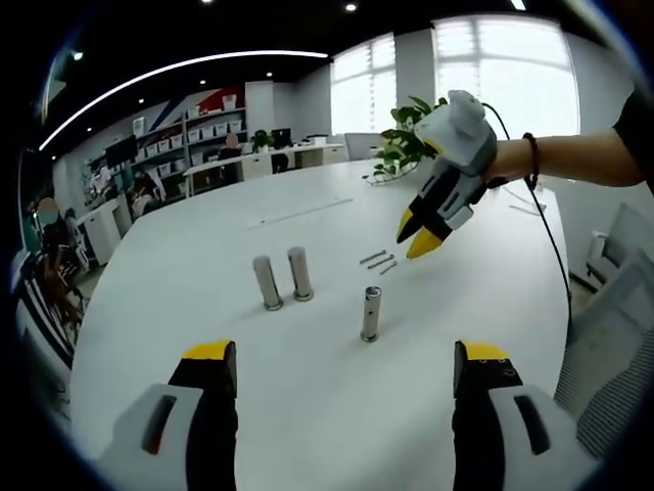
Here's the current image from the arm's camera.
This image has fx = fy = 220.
Find the depth of the spot at (400, 91). In meters, please.

Depth: 2.38m.

Let me know the depth of the spot at (486, 92). In meters, please.

Its depth is about 1.47m.

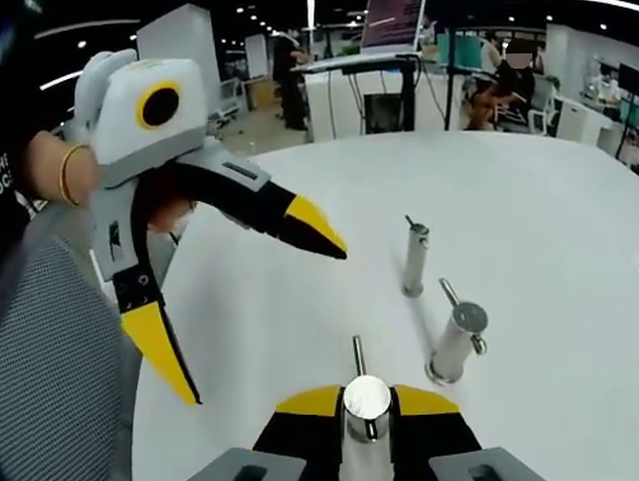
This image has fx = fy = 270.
Find the depth of the spot at (502, 211). In meters, please.

Depth: 0.28m.

Let me know the depth of the spot at (277, 176). In meters, please.

Its depth is about 0.43m.

